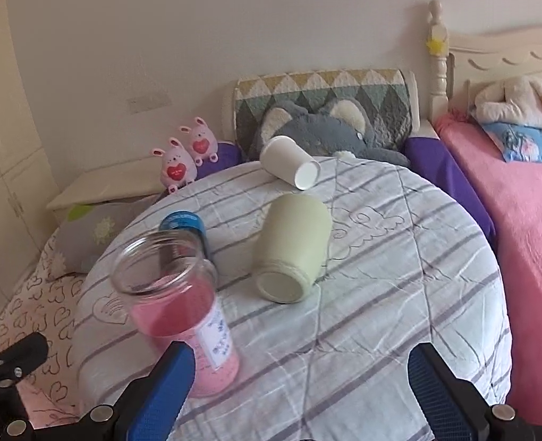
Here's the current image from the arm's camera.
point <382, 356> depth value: 24.8cm
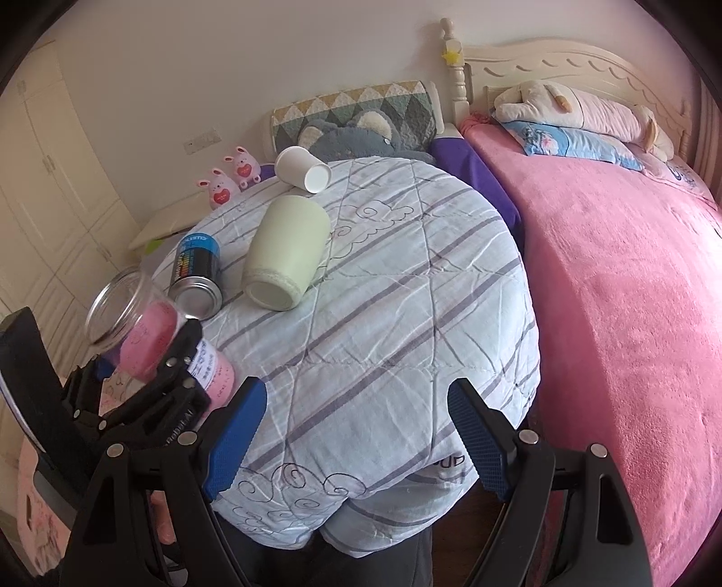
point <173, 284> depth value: 24.8cm
